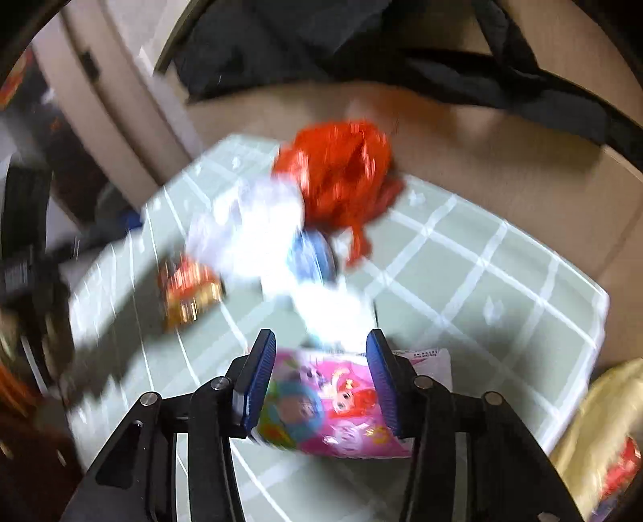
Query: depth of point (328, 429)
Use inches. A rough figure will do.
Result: About 3 inches.
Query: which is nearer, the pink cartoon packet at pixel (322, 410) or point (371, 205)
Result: The pink cartoon packet at pixel (322, 410).
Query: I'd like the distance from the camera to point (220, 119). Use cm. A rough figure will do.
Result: About 44 centimeters.
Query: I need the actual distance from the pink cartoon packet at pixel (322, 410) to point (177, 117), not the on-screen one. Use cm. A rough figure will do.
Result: About 85 centimeters.
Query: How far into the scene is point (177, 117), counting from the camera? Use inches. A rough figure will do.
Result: About 23 inches.
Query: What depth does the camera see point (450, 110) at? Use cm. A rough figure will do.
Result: About 13 centimeters.
